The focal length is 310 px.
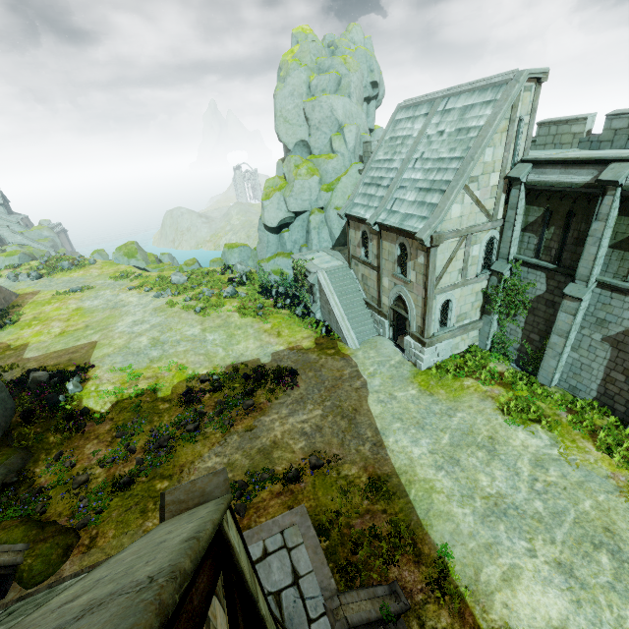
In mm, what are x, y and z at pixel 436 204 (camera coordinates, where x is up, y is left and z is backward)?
(5080, -5672, -14578)

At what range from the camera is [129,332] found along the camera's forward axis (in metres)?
23.0

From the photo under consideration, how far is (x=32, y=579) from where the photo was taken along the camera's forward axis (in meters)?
10.4

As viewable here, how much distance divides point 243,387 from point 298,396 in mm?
3427

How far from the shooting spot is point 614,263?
1230 centimetres

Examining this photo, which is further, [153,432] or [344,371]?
[344,371]

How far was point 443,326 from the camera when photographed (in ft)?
57.7

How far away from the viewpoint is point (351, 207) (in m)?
20.6

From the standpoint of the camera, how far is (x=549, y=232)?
560 inches

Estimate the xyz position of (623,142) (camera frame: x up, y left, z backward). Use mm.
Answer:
(7545, -13521, -13758)

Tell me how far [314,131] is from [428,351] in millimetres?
21163

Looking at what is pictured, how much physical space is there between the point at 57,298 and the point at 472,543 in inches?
1512

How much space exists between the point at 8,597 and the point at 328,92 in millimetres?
33368

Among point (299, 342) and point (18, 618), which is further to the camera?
point (299, 342)

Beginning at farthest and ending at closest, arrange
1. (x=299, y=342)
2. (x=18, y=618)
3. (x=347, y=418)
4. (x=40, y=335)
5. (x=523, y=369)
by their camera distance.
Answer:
1. (x=40, y=335)
2. (x=299, y=342)
3. (x=523, y=369)
4. (x=347, y=418)
5. (x=18, y=618)

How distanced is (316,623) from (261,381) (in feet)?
37.2

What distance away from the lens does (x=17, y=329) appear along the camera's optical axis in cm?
2566

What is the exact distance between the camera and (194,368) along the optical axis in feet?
65.8

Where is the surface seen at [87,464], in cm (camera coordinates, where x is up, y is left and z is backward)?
(-691, 1044, -1449)

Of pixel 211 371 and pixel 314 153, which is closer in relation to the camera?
pixel 211 371

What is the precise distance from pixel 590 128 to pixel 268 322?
2090cm

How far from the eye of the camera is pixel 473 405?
590 inches

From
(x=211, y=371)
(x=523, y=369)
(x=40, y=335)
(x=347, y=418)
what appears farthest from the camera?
(x=40, y=335)
